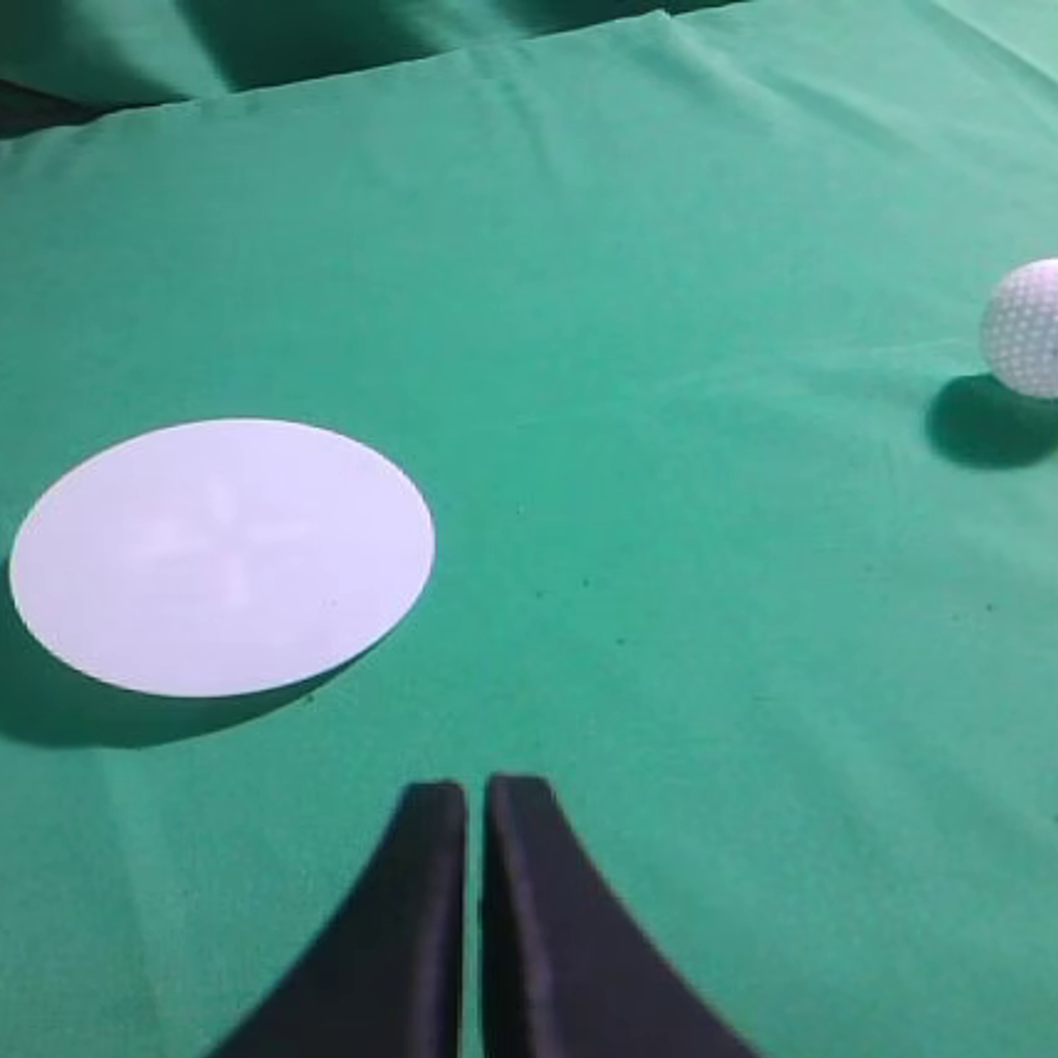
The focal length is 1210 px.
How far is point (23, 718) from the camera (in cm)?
32.0
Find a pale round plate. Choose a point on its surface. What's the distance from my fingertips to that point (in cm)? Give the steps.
Where the fingertips would meet: at (480, 873), depth ≈ 12.0 cm
Pale round plate: at (223, 557), depth ≈ 35.1 cm
Ahead = object depth − fingertip depth = 35.1 − 12.0 = 23.1 cm
Right of the fingertips ≈ -7.0 cm
Down from the fingertips ≈ -3.0 cm
Straight-line distance = √(ahead² + right² + down²) = √(23.1² + (-7.0)² + (-3.0)²) = 24.3 cm
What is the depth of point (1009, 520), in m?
0.330
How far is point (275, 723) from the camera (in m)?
0.308
